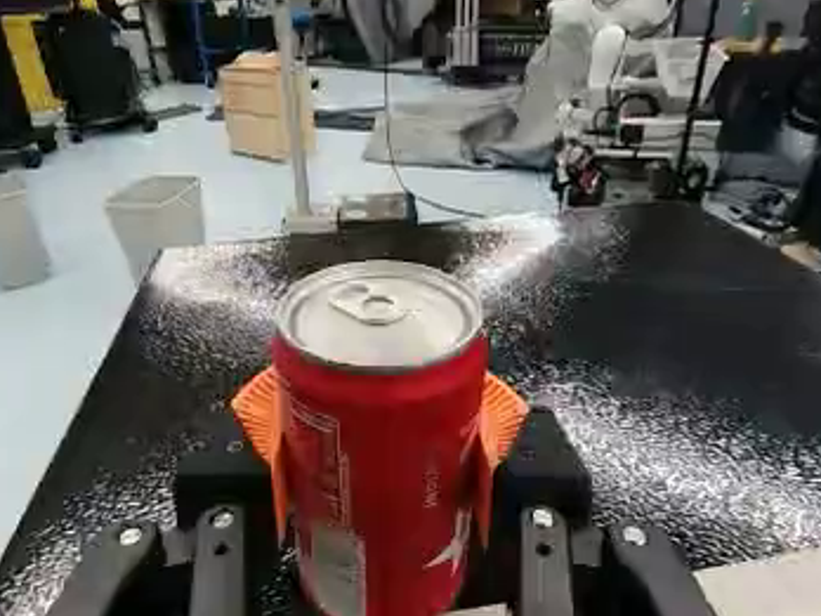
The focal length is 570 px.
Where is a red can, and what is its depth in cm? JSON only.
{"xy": [378, 350], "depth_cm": 13.8}
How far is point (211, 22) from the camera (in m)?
6.211
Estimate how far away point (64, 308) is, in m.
2.050
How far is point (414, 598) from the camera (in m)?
0.171
